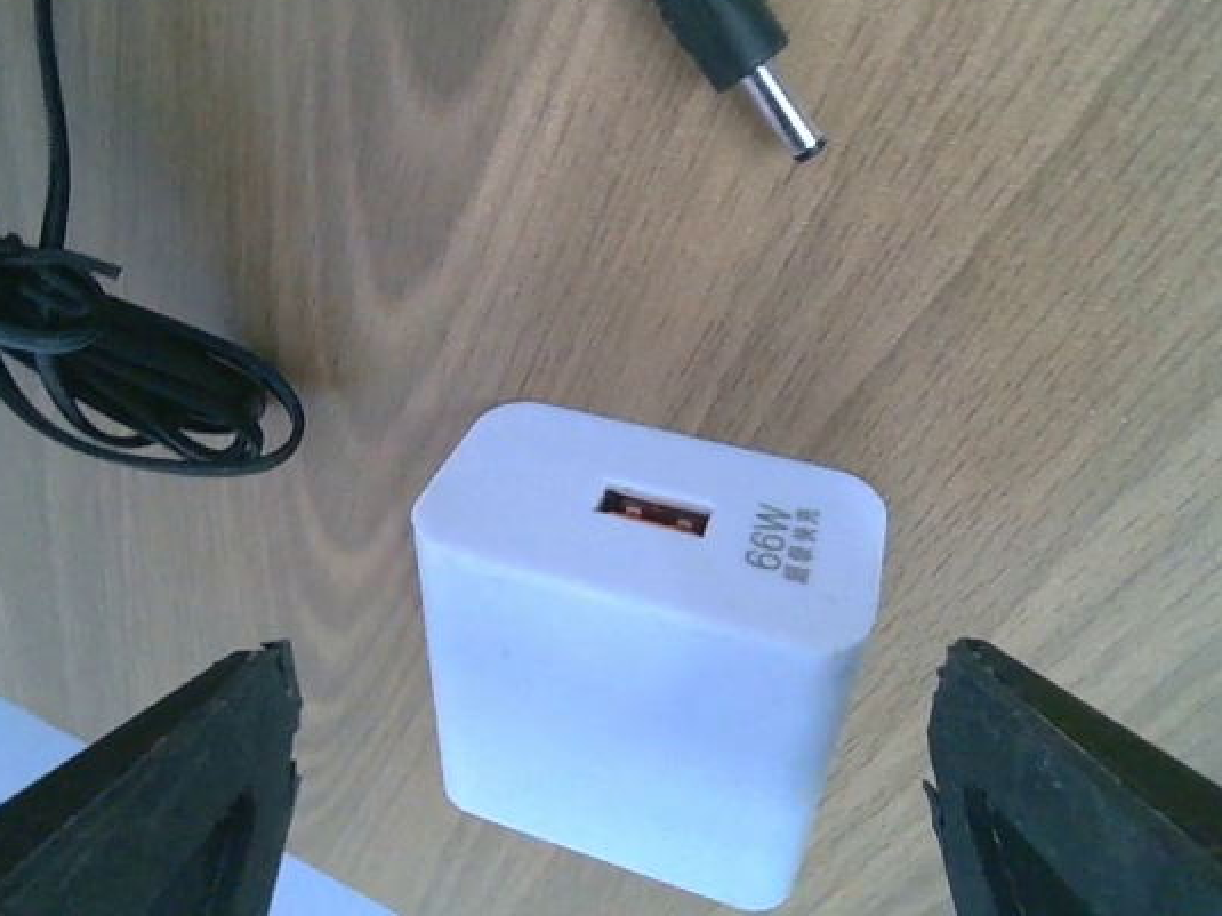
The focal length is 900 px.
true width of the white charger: 4.7cm
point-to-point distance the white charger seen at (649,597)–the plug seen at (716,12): 5.6cm
